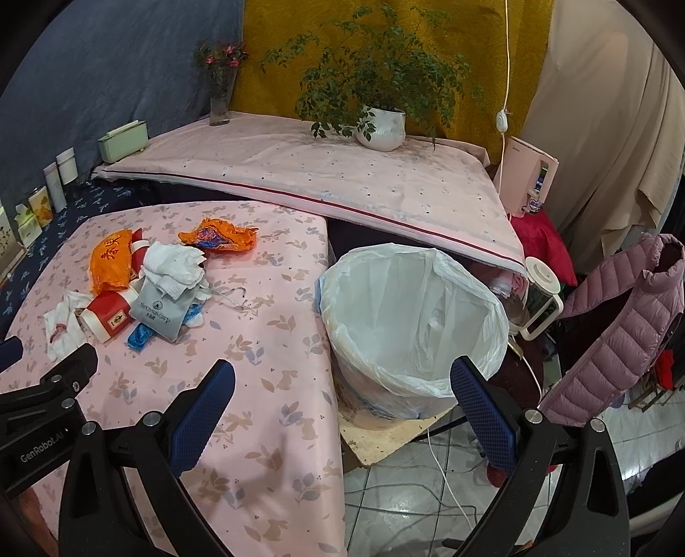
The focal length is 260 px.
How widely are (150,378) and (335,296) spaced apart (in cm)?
24.9

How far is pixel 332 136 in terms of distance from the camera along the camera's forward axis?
2.633ft

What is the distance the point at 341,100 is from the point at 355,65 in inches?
4.72

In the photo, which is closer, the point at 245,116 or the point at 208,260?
the point at 208,260

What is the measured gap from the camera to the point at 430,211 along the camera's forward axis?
484mm

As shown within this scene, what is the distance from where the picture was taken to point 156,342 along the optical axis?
0.262 meters

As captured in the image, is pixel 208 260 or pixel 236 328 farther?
pixel 208 260

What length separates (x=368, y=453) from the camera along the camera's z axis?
0.415m

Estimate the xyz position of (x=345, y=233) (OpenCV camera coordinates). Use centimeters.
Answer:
(0.3, -10.8, 52.1)

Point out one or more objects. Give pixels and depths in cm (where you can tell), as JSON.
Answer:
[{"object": "pink jacket", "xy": [625, 334]}, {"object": "white liner", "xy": [411, 325], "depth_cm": 49.7}]

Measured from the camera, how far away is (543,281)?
0.557 metres

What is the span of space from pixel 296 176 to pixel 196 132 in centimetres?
72.2

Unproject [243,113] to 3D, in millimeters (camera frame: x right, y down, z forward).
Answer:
(-500, -865, 1037)

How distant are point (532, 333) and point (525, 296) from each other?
26.7 cm

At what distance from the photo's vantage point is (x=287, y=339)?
11.50 inches

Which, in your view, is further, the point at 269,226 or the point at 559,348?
the point at 559,348

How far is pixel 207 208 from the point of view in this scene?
476mm

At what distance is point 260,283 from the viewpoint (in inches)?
13.83
